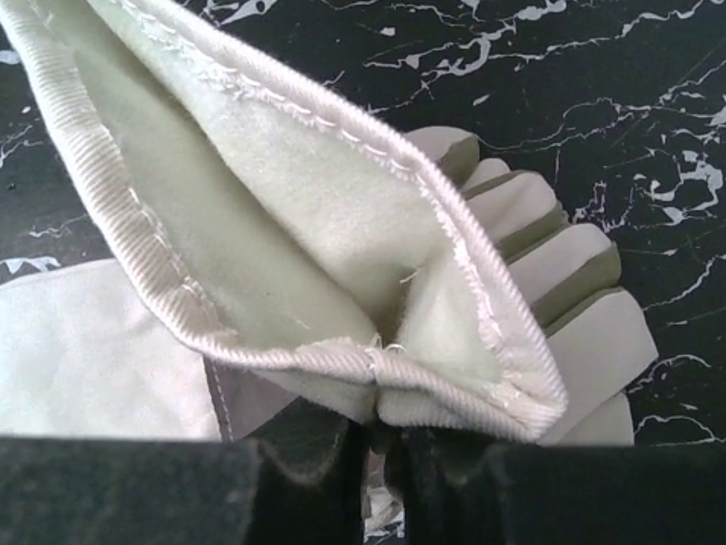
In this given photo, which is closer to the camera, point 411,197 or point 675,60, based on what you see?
point 411,197

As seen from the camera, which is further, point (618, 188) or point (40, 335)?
point (618, 188)

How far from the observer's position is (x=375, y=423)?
89 millimetres

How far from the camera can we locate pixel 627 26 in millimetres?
305

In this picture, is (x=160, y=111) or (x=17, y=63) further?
(x=17, y=63)

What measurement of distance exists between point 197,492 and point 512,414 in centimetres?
6.1

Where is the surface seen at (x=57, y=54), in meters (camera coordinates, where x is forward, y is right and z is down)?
(0.095, -0.048, -0.034)

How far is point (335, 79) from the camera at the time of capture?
292 mm

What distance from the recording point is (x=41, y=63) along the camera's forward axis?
3.70 inches

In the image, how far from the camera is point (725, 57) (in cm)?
30.1

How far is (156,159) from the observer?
0.310 ft

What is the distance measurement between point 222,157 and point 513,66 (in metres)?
0.238

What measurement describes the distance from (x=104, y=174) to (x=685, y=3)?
1.100ft

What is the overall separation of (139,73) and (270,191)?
28 mm

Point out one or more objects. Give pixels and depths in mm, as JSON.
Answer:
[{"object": "cuff", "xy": [264, 226], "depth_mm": 102}]

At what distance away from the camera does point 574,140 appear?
0.285 m

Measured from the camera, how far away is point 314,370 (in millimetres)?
82

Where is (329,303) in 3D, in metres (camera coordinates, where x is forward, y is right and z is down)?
(0.105, -0.006, 0.005)
